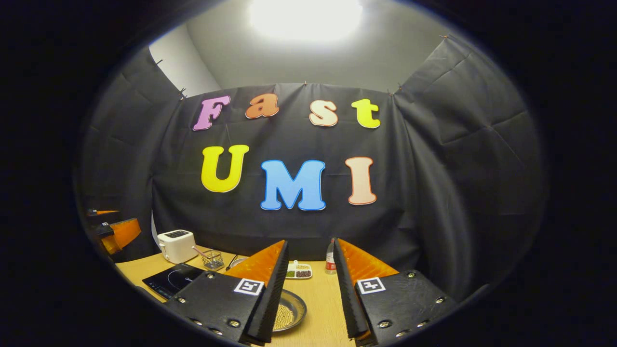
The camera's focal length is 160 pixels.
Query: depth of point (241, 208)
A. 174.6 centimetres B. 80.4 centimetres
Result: B
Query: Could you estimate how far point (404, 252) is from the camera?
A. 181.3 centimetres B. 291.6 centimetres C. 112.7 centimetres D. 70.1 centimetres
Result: D
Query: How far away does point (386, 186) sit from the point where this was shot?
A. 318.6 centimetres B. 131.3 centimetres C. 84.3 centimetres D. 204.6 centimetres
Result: C
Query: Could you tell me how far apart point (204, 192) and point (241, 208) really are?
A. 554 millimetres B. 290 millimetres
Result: B
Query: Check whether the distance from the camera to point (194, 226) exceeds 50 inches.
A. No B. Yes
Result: A
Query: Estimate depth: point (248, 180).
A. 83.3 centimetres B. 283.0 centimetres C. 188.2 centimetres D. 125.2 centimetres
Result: A
